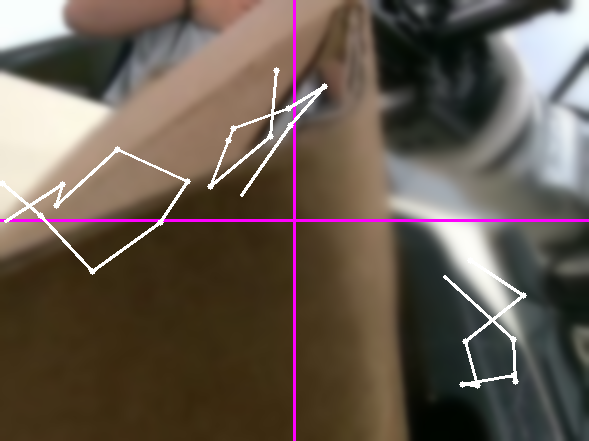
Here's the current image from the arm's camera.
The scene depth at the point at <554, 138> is 257mm.
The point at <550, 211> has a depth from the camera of 272mm.
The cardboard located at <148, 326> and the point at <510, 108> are 206mm apart.
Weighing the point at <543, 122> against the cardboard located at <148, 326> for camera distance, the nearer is the cardboard located at <148, 326>.
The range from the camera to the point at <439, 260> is 74mm.
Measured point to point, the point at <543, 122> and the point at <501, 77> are 41mm apart.
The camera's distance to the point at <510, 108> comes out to 222mm.
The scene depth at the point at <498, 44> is 217mm.
